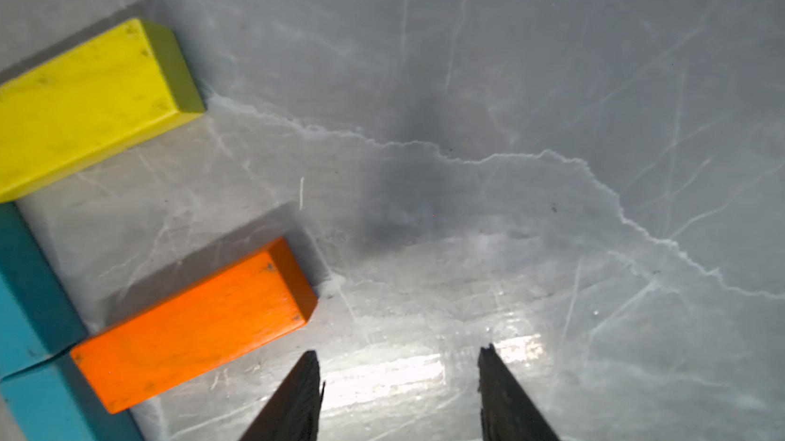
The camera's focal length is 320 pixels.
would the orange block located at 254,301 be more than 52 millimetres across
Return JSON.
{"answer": false}
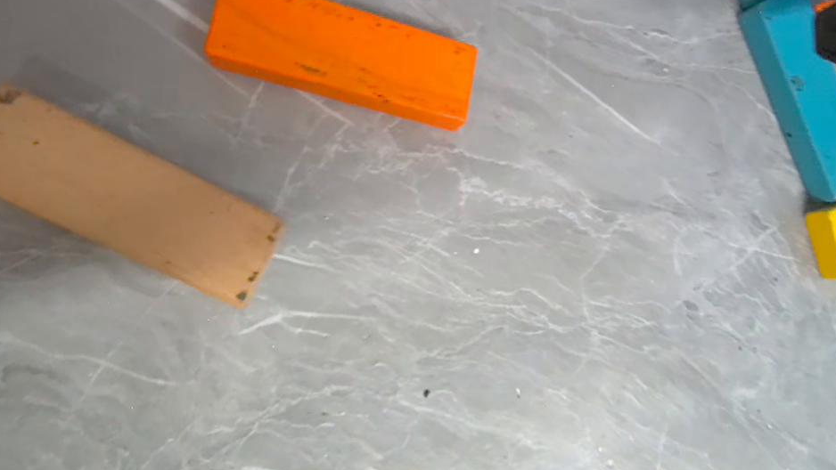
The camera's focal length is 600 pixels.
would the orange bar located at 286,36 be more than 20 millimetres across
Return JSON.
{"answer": true}
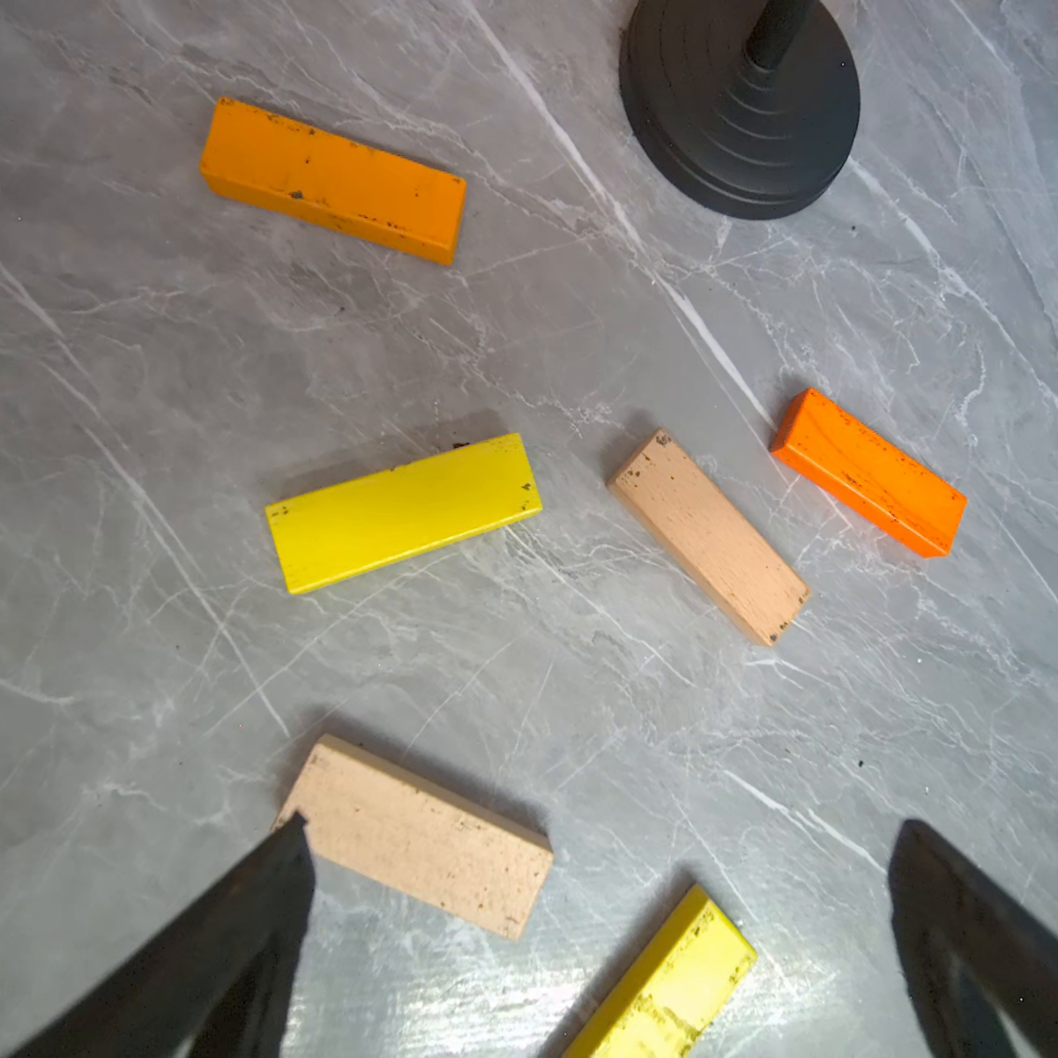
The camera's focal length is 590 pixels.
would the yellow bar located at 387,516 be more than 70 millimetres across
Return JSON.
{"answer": false}
